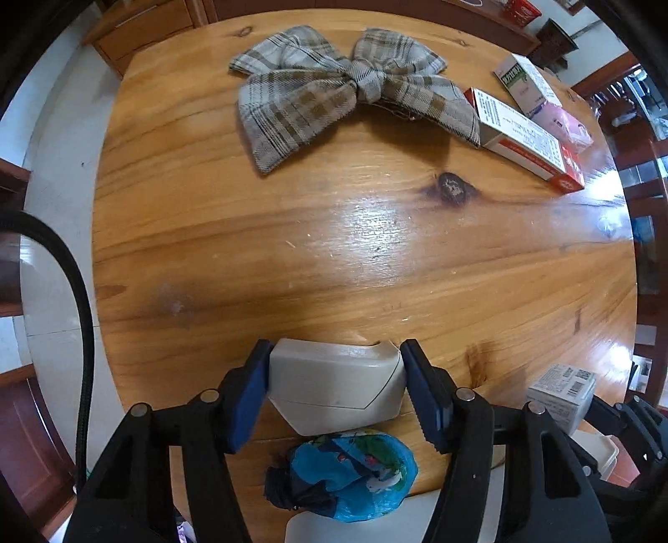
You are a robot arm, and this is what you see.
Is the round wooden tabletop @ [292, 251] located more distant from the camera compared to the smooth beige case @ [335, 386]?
yep
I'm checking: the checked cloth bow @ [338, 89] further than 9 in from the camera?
nope
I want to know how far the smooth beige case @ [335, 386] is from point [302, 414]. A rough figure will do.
around 2 cm
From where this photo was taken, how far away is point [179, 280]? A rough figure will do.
around 12 cm
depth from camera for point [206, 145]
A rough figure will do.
around 12 cm
